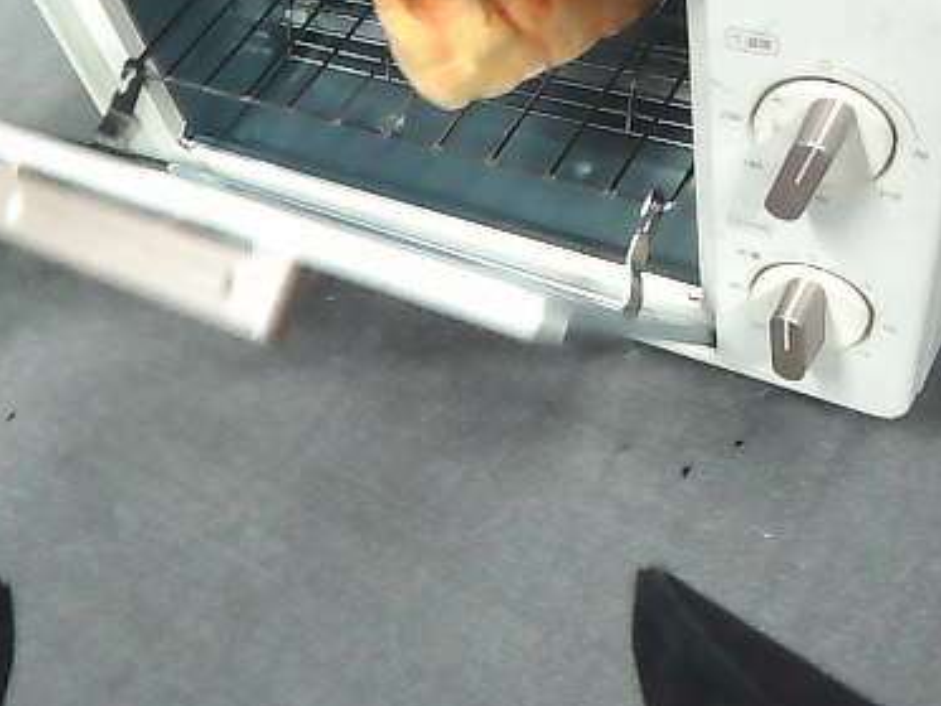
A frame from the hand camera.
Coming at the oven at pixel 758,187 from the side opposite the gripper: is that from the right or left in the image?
right
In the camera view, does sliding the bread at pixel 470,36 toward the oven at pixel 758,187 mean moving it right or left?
right
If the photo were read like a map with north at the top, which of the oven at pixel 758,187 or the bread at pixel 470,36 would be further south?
the oven
